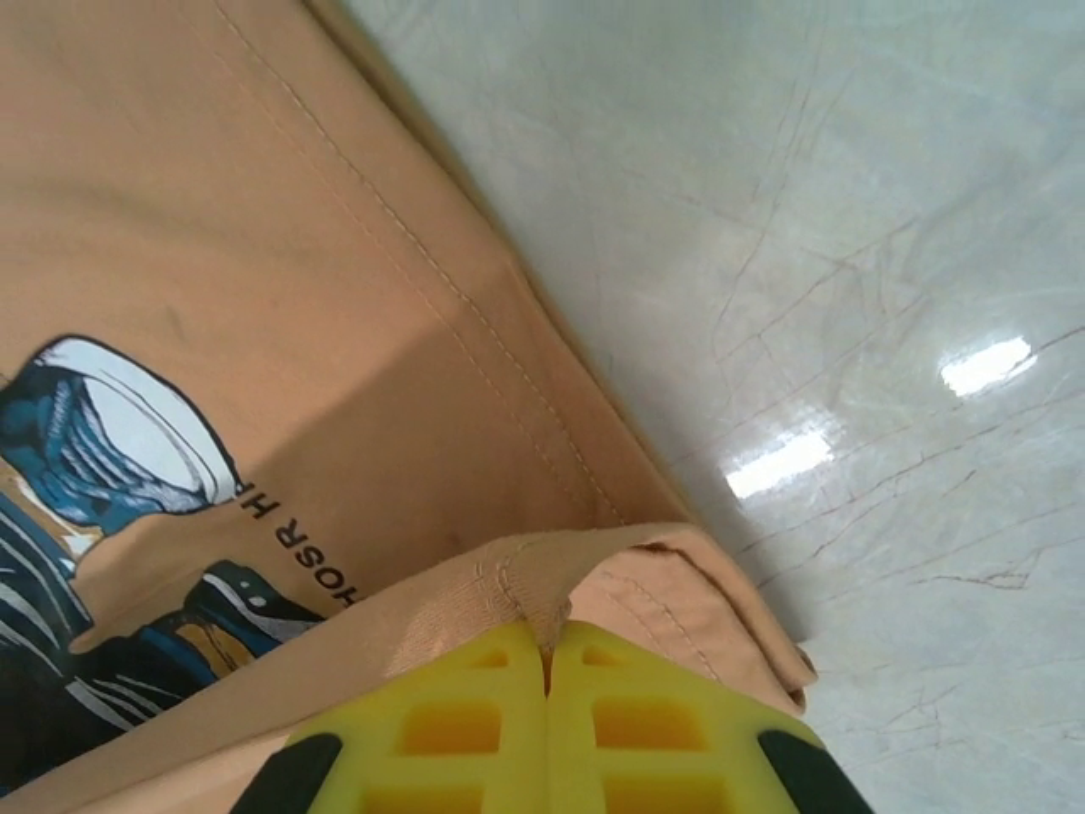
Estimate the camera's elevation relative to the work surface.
11.6 cm.
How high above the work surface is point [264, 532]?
0.0 cm.
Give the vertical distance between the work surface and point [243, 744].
4.5 cm.
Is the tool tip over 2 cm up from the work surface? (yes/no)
Yes.
